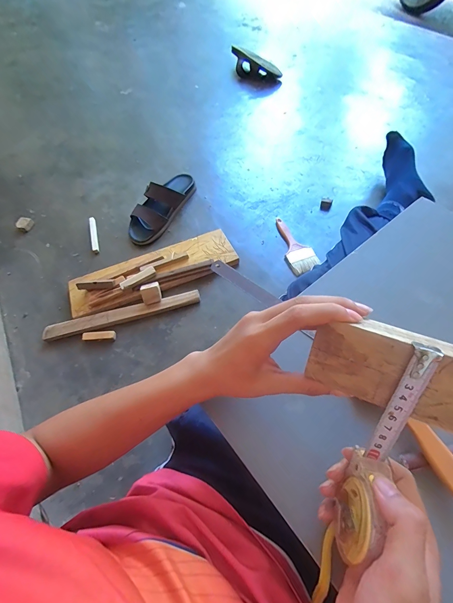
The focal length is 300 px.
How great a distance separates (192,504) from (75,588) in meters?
0.148

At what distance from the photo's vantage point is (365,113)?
1114 millimetres

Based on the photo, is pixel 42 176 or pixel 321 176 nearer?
pixel 321 176

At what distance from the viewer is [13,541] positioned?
8.20 inches

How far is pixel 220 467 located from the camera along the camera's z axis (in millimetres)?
387

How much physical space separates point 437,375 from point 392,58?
5.791 ft

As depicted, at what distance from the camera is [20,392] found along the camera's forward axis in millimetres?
637

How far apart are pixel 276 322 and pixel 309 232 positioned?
0.611m

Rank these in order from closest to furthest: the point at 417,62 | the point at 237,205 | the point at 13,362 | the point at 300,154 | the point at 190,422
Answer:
the point at 190,422 < the point at 13,362 < the point at 237,205 < the point at 300,154 < the point at 417,62

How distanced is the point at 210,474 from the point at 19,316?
24.32 inches

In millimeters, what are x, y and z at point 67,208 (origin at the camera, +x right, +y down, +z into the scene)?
(-496, -292, 936)

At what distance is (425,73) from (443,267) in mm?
1361

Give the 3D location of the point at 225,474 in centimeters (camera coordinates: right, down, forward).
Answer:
(-0.1, 22.2, 38.3)

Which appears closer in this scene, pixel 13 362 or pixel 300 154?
pixel 13 362

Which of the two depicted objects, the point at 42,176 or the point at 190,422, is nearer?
the point at 190,422

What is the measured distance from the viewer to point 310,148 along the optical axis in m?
0.994

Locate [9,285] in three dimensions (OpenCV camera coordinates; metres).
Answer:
(-0.571, -0.042, 0.789)

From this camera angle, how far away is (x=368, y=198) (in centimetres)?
85.8

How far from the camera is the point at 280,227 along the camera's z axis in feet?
2.620

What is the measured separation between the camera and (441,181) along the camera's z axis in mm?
884

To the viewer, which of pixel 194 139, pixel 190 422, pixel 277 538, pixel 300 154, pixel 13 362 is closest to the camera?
pixel 277 538

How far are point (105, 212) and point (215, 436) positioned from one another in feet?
2.431

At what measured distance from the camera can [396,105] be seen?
1.139 m
